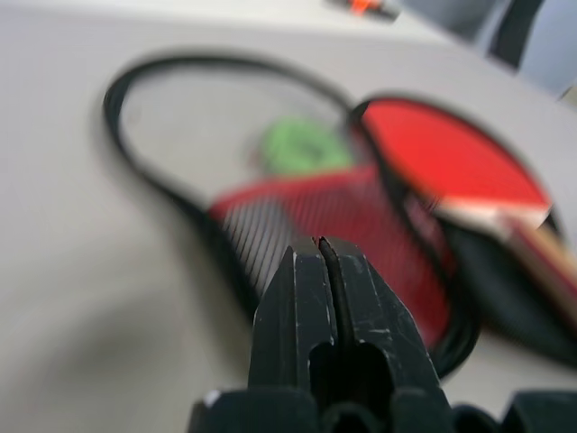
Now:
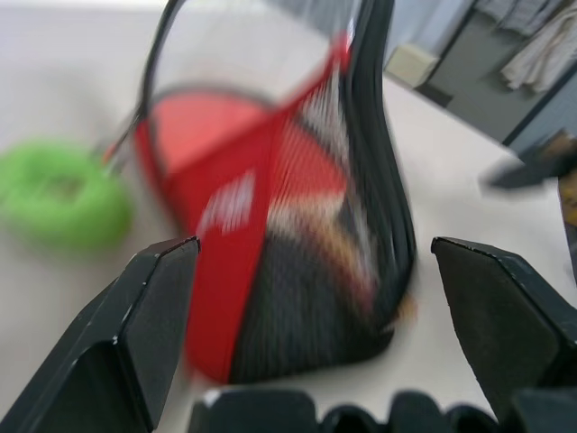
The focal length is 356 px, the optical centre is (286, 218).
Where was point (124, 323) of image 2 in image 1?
on the gripper
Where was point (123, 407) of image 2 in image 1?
on the gripper
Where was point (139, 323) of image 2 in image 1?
on the gripper
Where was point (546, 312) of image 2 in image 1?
on the gripper
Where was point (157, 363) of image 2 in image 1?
on the gripper
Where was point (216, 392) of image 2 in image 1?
on the gripper
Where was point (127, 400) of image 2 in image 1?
on the gripper
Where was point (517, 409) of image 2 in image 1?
on the gripper
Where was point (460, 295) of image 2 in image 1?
on the gripper
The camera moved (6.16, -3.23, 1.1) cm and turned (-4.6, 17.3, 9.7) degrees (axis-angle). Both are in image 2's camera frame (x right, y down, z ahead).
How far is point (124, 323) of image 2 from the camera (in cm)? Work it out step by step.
Match in image 1: it moves with the camera, so can't triangulate
Estimated depth ≈ 6.0 cm
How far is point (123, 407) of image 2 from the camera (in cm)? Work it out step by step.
Match in image 1: it moves with the camera, so can't triangulate
Estimated depth ≈ 6.3 cm
